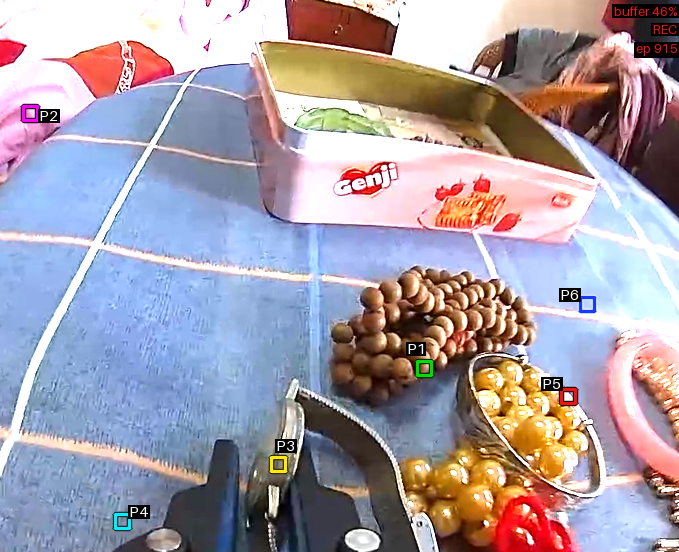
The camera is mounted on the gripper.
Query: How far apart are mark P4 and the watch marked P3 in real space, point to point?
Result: Somewhere around 4.3 centimetres.
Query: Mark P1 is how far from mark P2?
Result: I get 50.8 centimetres.
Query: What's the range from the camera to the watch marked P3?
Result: 9.7 centimetres.
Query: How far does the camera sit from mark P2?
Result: About 39.9 centimetres from the camera.
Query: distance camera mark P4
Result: About 8.9 centimetres from the camera.
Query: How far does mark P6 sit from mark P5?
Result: It's about 8.3 centimetres.
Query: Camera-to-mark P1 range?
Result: 13.7 centimetres.
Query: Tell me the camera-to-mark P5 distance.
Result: Roughly 15.9 centimetres from the viewpoint.
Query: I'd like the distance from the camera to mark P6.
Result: Mark P6 sits about 22.0 centimetres away.
